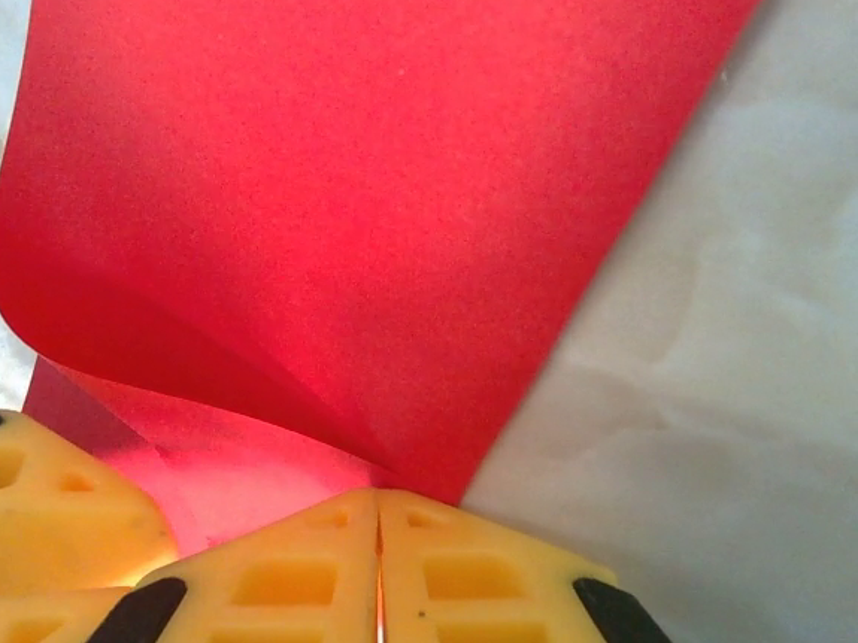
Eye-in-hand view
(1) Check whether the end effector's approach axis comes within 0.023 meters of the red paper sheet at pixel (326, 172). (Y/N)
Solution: N
